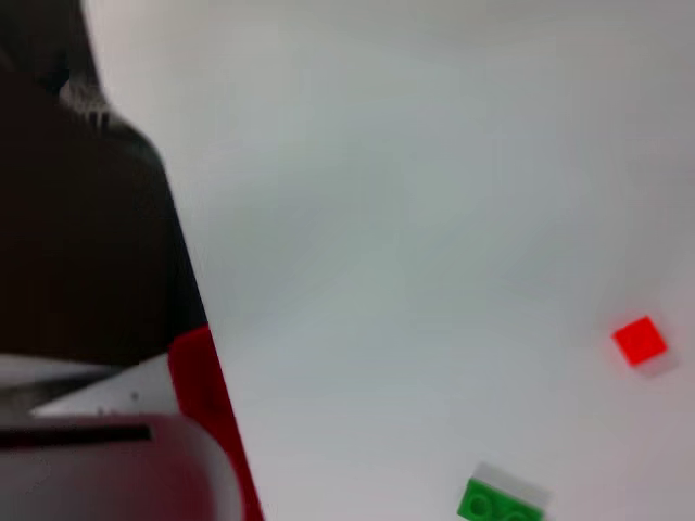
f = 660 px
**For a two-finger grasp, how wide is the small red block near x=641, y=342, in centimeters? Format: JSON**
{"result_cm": 1.6}

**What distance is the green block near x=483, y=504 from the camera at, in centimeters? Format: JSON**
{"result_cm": 28.0}

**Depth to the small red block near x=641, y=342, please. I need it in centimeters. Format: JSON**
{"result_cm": 27.4}

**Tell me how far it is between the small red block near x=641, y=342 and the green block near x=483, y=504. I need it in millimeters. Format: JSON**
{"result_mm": 94}

